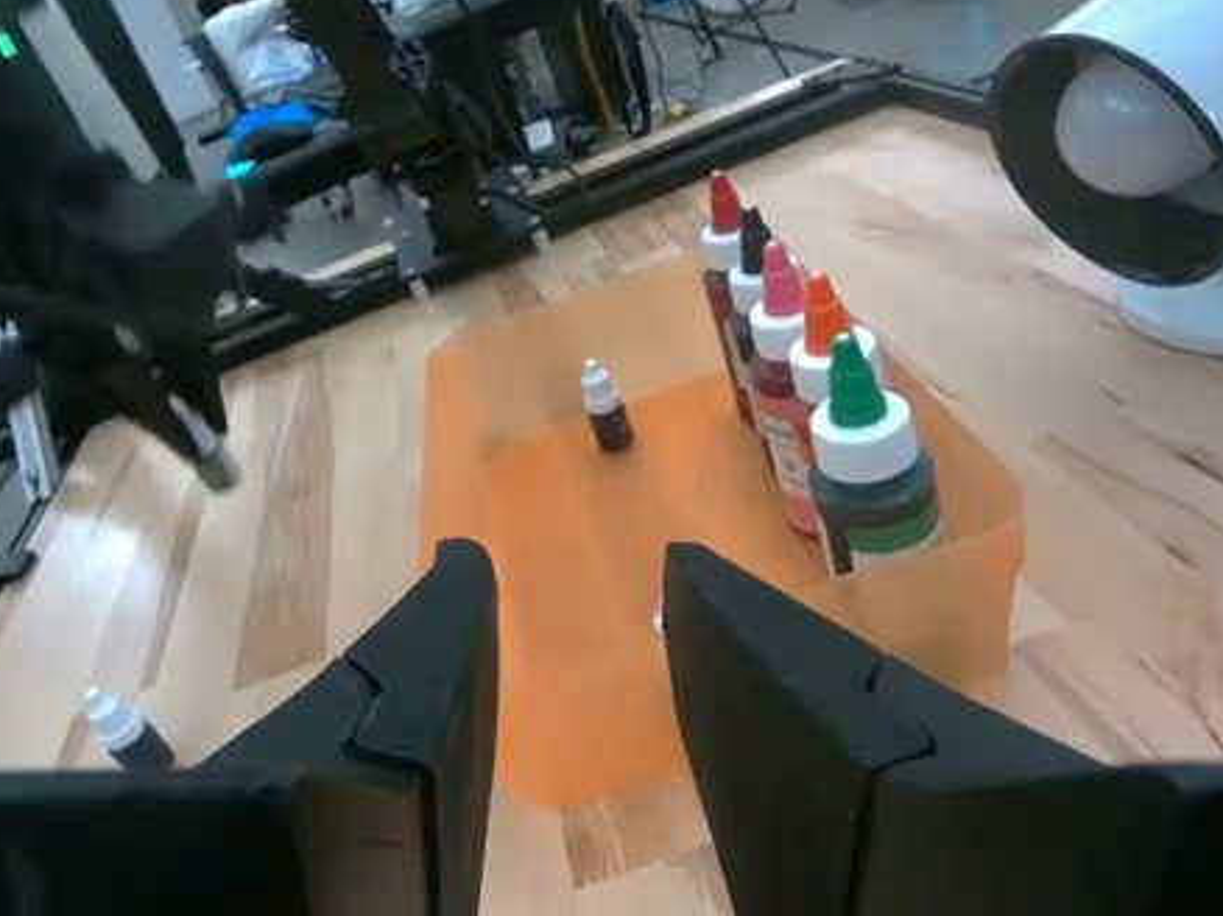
In a horizontally flipped copy of this image, which side of the small bottle near column 872, row 478 would the white cap near column 598, row 386 be on, left or right?
right
If this photo were turned upside down, would the small bottle near column 872, row 478 show up to the right or left of the white cap near column 598, row 386?
left
